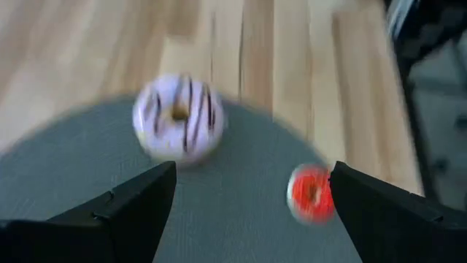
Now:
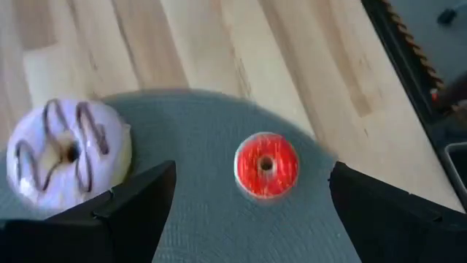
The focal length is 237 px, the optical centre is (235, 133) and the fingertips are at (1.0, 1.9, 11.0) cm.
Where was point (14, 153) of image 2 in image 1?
[149, 98]
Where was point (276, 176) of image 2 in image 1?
[317, 204]
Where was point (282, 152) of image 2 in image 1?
[327, 187]
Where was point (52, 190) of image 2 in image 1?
[163, 138]
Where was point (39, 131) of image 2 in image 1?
[171, 90]
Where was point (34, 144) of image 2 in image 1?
[165, 98]
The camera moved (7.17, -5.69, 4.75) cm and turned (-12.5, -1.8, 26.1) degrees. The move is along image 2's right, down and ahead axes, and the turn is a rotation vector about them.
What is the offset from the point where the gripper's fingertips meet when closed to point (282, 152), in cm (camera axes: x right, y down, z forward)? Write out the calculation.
Same point in image 1: (327, 187)
Lens distortion: small
With the camera's turn undone = (327, 187) rotated by (12.5, 1.8, -26.1) degrees = (338, 89)
Disparity in y = 89 - 152 = -63 px
Pixels from centre = 89 - 133 = -44 px
Depth = (focal length * move down - pixels from centre * move ahead) / disparity = (237 * (-5.69) - (-44) * 4.75) / (-63) = (-1348.53 - (-209)) / (-63) = -1139.53 / (-63) = 18.1 cm
Right of the camera = (x - centre x) * depth / focal length = (282 - 235) * 18.1 / 237 = 3.6 cm
Down from the camera = (y - centre y) * depth / focal length = (152 - 133) * 18.1 / 237 = 1.5 cm
Offset = (right, down, depth) - fingertips = (3.6, 1.5, 18.1) - (1.0, 1.9, 11.0) = (2.6, -0.4, 7.1) cm
Would closing now pinch that exact spot? no
